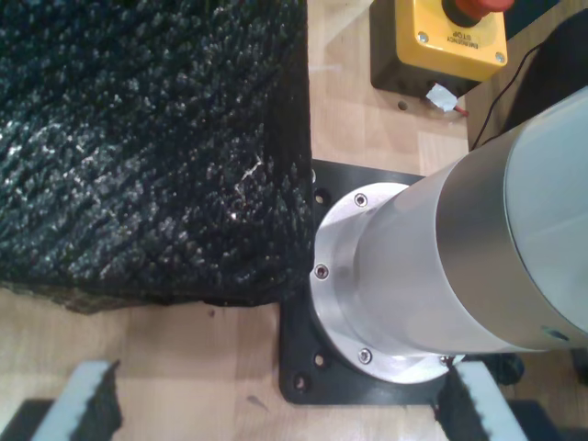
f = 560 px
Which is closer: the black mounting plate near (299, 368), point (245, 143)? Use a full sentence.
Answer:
Of the black mounting plate near (299, 368) and point (245, 143), the shallower in depth is point (245, 143).
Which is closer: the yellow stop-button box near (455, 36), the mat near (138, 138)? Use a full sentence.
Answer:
Of the yellow stop-button box near (455, 36) and the mat near (138, 138), the shallower in depth is the mat.
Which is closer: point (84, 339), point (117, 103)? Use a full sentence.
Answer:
Of point (84, 339) and point (117, 103), the shallower in depth is point (117, 103).
